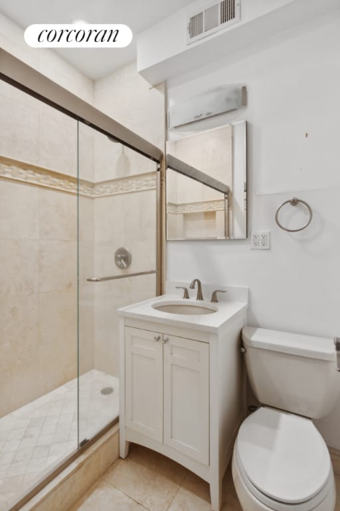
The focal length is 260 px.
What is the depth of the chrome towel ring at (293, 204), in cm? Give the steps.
Opposite edges: (274, 215), (312, 215)
True span ≈ 20.4 cm
Span in pixels = 312 − 274 = 38 px
Depth = focal length × true span ÷ span in pixels = 260 × 20.4 ÷ 38 = 139.6 cm
